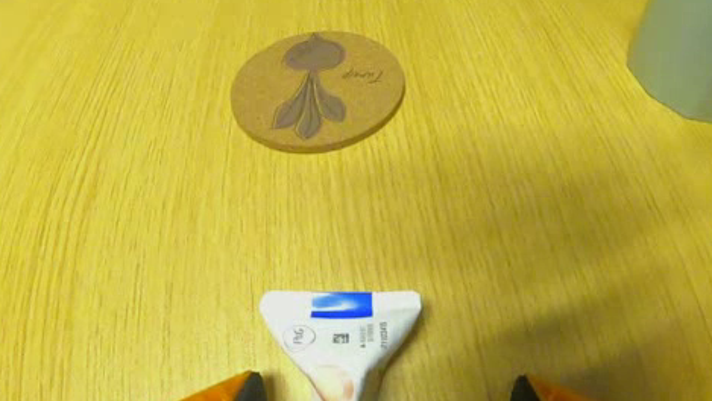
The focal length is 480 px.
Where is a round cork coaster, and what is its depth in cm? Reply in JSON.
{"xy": [319, 88], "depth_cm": 21.8}
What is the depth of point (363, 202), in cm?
19.1
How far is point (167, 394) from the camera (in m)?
0.146
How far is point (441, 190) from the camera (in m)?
0.194
